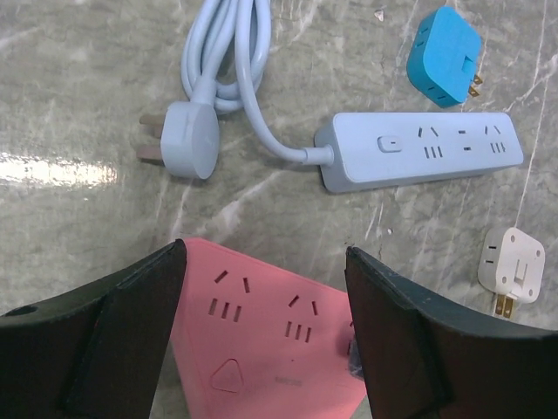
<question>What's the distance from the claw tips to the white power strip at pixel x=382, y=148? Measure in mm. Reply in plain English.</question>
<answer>The white power strip at pixel x=382, y=148 lies roughly 104 mm from the fingertips.</answer>
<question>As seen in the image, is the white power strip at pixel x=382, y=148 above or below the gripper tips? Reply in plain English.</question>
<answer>In the image, the white power strip at pixel x=382, y=148 is above the gripper tips.</answer>
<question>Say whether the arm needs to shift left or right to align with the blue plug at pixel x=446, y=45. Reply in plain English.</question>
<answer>Aligning the TCP with the blue plug at pixel x=446, y=45 requires a shift to the right.</answer>
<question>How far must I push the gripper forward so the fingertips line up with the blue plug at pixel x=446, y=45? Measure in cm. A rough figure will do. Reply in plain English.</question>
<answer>The gripper's remaining advance to be level with the blue plug at pixel x=446, y=45 is 18 cm.</answer>
